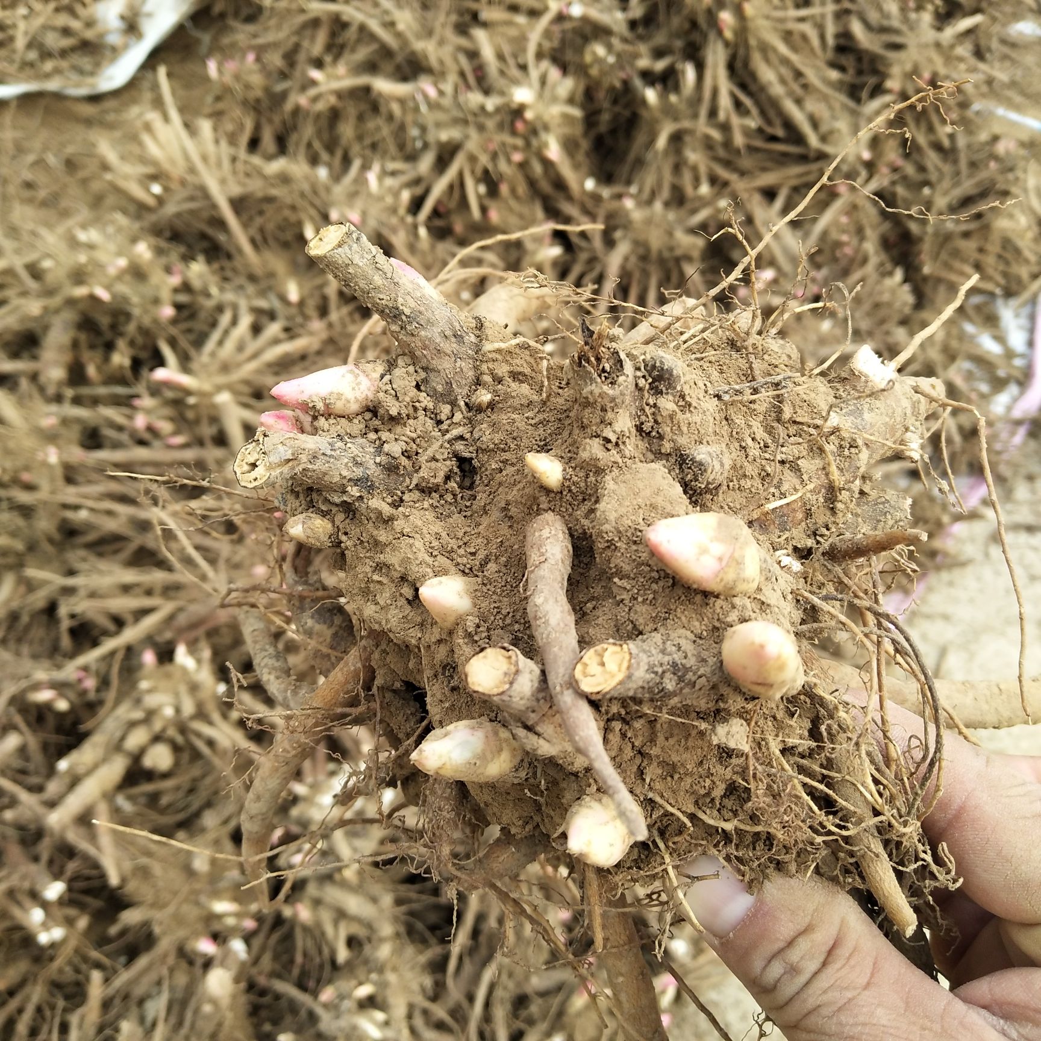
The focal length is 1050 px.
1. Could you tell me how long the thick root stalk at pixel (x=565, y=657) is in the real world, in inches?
close to 2.2 inches
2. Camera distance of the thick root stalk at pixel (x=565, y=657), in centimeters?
I'd say 17.2 centimeters.
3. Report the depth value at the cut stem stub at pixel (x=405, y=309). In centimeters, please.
About 20.1 centimeters from the camera.
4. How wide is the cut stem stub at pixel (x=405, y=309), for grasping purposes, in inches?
Probably around 0.4 inches.
